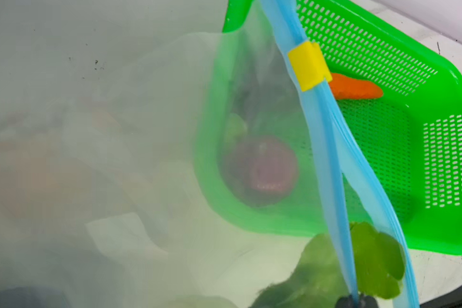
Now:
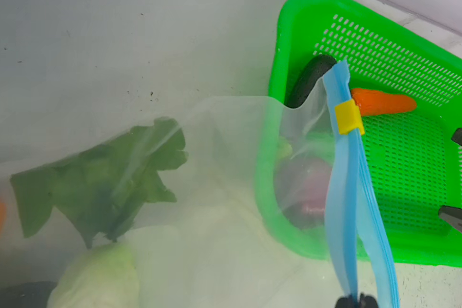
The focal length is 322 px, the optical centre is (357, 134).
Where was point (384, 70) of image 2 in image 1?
[349, 55]
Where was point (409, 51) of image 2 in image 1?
[372, 35]
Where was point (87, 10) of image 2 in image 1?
out of view
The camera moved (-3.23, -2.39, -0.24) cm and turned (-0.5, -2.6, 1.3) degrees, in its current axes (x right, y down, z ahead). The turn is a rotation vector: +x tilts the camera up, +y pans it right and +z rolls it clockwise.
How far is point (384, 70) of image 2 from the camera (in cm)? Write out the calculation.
In image 1: (349, 55)
Lens distortion: small, but non-square pixels can throw off triangulation
Depth by eye ~ 45.8 cm
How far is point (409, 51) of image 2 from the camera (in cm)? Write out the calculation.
In image 1: (372, 35)
Lens distortion: small, but non-square pixels can throw off triangulation
Depth by eye ~ 42.7 cm
